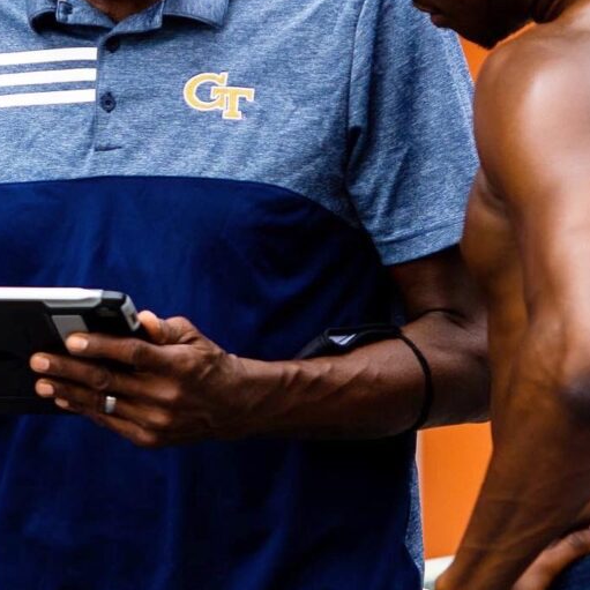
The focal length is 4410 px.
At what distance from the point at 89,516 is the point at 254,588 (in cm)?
26

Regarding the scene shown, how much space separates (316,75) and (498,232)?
0.95 meters

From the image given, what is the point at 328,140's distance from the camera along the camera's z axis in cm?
582

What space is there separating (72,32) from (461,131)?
557mm

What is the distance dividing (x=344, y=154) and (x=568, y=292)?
1.46 m

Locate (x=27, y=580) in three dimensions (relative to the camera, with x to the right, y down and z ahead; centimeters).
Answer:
(-36, 38, 590)

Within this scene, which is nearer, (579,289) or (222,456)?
(579,289)

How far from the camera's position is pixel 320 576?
581 centimetres

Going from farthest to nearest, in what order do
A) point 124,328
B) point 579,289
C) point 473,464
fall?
point 473,464, point 124,328, point 579,289

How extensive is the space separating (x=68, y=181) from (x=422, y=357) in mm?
523

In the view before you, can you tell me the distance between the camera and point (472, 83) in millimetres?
6548

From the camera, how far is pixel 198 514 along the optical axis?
228 inches

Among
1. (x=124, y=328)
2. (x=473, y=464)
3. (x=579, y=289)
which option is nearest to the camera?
(x=579, y=289)

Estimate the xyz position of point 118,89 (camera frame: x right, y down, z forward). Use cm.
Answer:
(-24, -28, 592)

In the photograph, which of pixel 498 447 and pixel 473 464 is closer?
pixel 498 447

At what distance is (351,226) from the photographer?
5.90 meters

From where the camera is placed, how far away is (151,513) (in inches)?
229

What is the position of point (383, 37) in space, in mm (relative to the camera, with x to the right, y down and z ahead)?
(120, -346, 5926)

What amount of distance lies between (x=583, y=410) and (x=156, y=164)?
4.70 feet

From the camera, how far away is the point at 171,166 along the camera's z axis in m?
5.80

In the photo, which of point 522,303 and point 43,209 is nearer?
point 522,303

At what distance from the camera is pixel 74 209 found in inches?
229

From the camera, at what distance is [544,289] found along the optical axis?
4.53m
